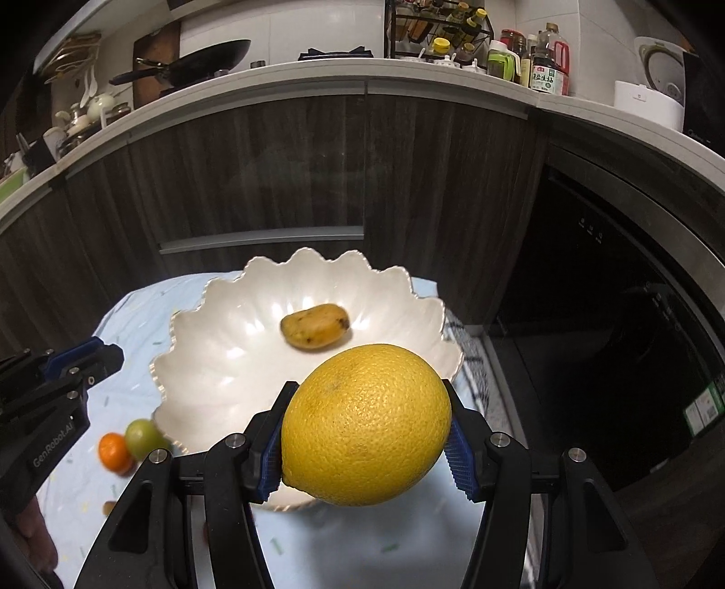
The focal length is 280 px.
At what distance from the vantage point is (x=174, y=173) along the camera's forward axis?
0.484 m

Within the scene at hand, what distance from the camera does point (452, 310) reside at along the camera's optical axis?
830 mm

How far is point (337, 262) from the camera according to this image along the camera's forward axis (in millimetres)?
330

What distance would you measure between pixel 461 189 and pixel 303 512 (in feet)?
2.106

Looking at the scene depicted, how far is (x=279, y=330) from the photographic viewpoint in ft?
1.045

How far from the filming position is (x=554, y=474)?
2.28 inches

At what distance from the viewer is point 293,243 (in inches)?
25.37

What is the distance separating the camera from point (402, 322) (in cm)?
29.1

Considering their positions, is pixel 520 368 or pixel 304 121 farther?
pixel 520 368

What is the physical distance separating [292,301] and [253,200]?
1.226 feet

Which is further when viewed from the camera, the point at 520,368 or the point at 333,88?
the point at 520,368

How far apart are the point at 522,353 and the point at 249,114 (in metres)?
0.849

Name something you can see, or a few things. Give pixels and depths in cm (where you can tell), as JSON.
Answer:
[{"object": "dark appliance", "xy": [611, 339]}, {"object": "large yellow citrus", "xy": [368, 426], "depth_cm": 7.2}, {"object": "mango", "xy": [314, 328], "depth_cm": 27.9}]

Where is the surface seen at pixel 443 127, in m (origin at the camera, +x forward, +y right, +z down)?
(0.465, 0.158, -0.379)

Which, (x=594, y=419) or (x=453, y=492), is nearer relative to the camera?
(x=453, y=492)

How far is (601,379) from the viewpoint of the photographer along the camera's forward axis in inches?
13.90

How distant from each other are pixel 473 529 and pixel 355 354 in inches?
7.70

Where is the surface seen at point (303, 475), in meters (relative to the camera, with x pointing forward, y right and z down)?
(0.072, -0.019, 0.049)
